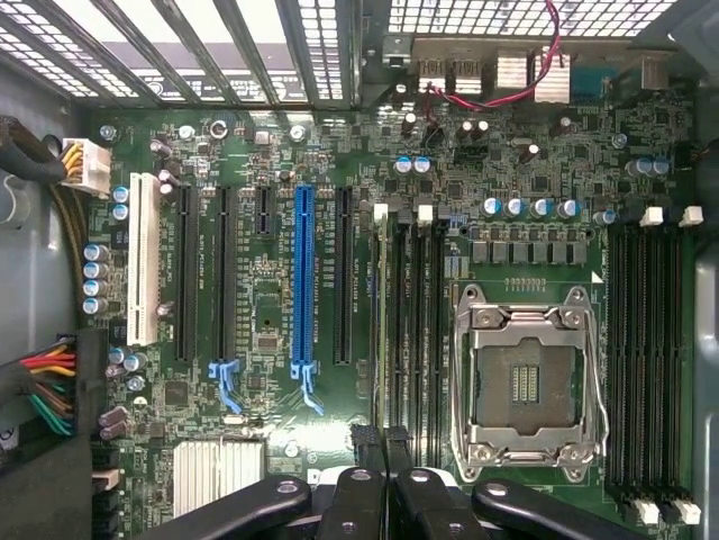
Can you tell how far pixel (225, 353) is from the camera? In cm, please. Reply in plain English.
Pixel (225, 353) has a depth from the camera of 22.6 centimetres.
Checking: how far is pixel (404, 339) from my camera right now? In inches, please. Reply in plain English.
Along the camera's viewing axis, pixel (404, 339) is 9.2 inches out.
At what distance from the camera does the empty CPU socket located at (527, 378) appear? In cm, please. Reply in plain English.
The distance from the camera to the empty CPU socket located at (527, 378) is 23.2 centimetres.
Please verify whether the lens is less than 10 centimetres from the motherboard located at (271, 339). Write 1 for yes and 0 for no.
0
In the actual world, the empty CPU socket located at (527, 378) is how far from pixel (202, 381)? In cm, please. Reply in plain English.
In the real scene, the empty CPU socket located at (527, 378) and pixel (202, 381) are separated by 17.2 centimetres, point to point.
